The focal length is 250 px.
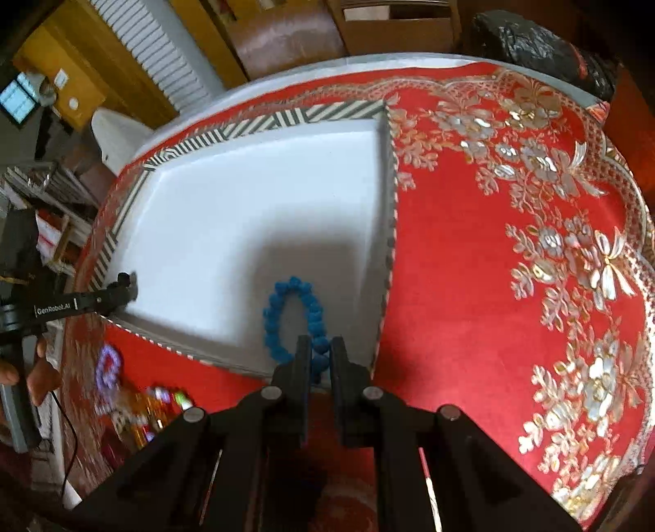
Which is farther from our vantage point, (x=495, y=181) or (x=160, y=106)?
(x=160, y=106)

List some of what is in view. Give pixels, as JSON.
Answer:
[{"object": "purple bead bracelet", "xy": [107, 364]}, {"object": "blue bead bracelet", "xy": [286, 315]}]

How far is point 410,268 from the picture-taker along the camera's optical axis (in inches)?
6.13

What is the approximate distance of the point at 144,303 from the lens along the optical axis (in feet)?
0.70

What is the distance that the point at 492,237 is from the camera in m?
0.14

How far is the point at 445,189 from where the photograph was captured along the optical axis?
168 millimetres

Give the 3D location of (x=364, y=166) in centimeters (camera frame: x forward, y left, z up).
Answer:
(19.3, -4.0, 9.5)

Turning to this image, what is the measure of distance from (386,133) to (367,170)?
46 mm

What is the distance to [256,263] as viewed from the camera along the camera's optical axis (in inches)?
7.36

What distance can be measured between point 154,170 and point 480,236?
0.40 metres

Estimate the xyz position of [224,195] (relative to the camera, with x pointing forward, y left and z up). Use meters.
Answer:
(0.227, 0.091, 0.084)

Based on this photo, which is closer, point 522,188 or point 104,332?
point 522,188

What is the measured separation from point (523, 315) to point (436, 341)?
66 millimetres

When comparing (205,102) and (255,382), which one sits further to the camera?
(205,102)

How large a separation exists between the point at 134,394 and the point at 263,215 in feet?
0.69

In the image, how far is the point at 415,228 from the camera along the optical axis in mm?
165

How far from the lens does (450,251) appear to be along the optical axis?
15.1 cm

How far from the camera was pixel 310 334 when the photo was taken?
0.15 m
